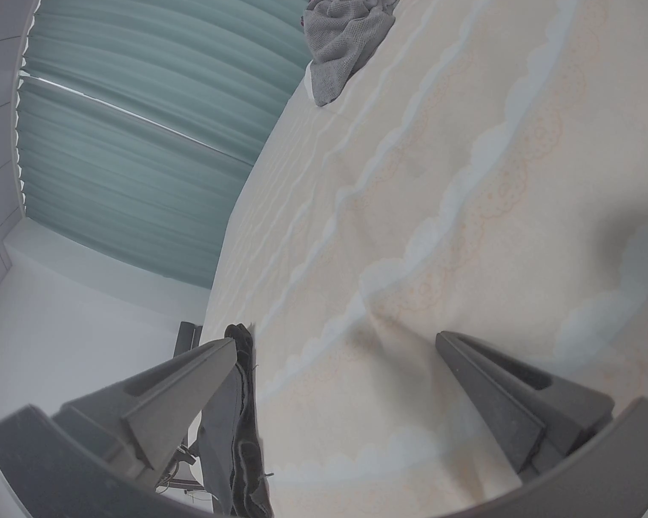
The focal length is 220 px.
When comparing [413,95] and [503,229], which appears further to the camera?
[413,95]

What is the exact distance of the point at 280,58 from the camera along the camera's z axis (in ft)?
3.42

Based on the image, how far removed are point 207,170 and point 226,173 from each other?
0.497 feet

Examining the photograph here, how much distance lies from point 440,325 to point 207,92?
1.72 m

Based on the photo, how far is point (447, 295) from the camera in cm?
8.0

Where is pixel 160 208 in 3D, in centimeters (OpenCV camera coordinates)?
(-144.8, -40.7, 164.6)

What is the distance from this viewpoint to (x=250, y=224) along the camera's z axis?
1.760 feet

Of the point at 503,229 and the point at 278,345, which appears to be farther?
the point at 278,345

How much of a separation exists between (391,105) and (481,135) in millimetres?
98

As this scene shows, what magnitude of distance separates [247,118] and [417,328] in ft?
5.44

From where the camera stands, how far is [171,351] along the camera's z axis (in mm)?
1992

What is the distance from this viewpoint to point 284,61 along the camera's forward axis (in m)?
1.06

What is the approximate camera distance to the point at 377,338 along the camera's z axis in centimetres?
10.5

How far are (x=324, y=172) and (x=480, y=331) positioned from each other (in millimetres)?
201

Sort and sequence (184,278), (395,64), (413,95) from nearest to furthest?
1. (413,95)
2. (395,64)
3. (184,278)

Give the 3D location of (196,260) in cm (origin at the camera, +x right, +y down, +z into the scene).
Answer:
(-132.6, 3.9, 211.4)

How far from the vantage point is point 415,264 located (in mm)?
97

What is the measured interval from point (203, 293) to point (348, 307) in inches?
105.38

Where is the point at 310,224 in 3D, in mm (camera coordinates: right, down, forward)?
(-13, -33, 210)

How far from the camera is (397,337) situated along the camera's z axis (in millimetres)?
95

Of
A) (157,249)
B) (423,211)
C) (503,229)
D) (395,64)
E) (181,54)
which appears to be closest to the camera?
(503,229)

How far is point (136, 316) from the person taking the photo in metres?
1.89

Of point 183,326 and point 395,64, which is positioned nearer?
point 395,64
